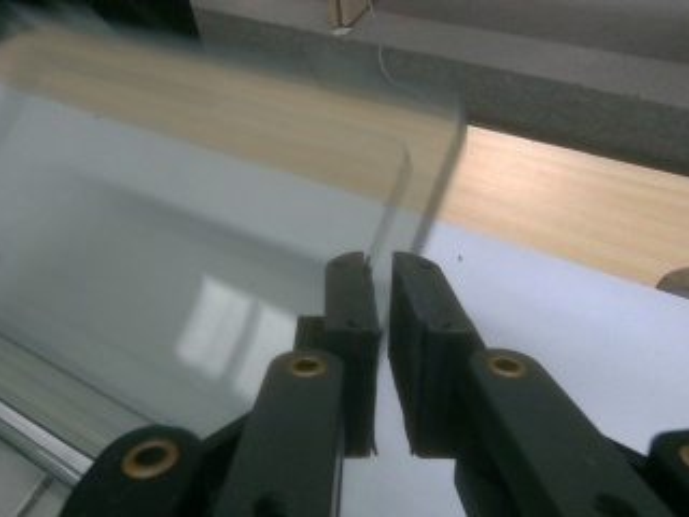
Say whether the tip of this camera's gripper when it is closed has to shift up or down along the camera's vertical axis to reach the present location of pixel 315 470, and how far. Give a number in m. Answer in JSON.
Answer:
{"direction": "down", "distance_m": 0.017}

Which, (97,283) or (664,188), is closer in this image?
(97,283)

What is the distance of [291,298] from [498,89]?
135.3 centimetres

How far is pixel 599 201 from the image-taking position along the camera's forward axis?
0.819 ft

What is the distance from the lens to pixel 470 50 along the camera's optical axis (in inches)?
58.83

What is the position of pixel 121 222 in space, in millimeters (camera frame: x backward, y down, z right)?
(-239, -18, -115)

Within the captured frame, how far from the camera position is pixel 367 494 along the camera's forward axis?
15.7 cm

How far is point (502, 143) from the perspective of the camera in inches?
11.09

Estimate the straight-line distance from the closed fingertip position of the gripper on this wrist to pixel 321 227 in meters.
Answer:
0.123

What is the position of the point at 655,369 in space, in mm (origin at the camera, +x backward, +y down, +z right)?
(-174, 41, 115)

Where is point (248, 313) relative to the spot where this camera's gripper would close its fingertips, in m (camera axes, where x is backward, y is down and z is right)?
(-0.090, 0.017, -0.048)

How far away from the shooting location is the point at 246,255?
22.2cm

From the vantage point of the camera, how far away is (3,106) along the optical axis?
0.307 meters

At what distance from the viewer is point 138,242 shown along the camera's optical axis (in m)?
0.230

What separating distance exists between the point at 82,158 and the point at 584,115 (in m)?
1.325

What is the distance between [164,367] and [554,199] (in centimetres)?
21.1

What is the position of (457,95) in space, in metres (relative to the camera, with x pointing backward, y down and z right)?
(-1.363, -0.472, 0.327)

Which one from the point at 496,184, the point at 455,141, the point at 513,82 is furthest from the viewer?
the point at 513,82

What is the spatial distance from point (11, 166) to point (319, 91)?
0.200m

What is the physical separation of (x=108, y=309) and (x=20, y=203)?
101 millimetres

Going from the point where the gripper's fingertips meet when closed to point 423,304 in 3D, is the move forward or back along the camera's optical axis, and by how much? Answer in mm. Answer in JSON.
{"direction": "back", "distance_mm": 29}

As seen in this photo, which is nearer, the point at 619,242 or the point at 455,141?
the point at 619,242

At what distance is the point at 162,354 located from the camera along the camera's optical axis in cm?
19.4

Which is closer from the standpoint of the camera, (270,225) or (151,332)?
(151,332)

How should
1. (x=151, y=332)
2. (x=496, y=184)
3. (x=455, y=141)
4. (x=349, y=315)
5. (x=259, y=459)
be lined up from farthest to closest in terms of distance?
(x=455, y=141)
(x=496, y=184)
(x=151, y=332)
(x=349, y=315)
(x=259, y=459)

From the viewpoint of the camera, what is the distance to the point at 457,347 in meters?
0.076
